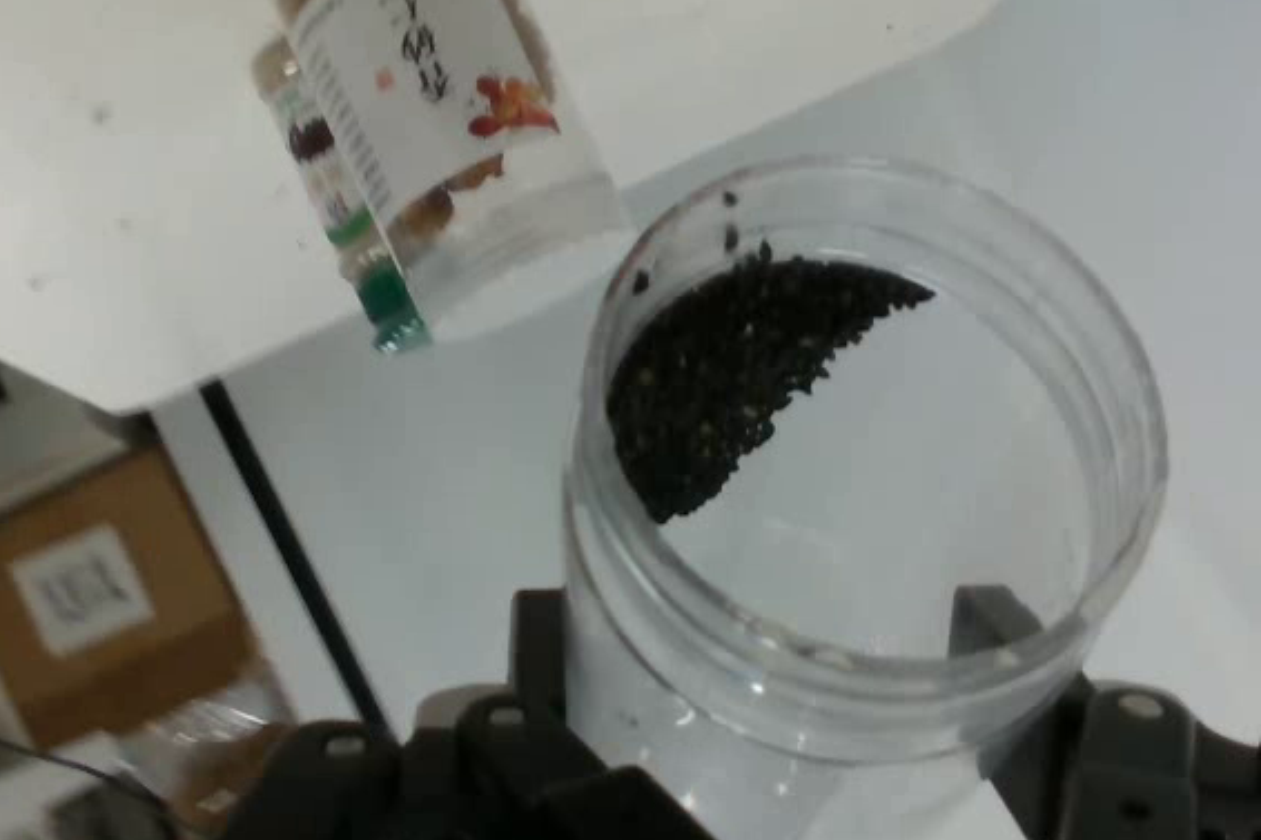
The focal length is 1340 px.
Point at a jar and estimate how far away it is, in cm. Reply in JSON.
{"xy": [471, 157], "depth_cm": 34.2}
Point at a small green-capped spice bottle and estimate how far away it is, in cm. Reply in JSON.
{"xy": [366, 264], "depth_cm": 43.9}
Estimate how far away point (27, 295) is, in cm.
55.0
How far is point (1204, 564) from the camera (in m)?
1.077
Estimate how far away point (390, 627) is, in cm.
114.8
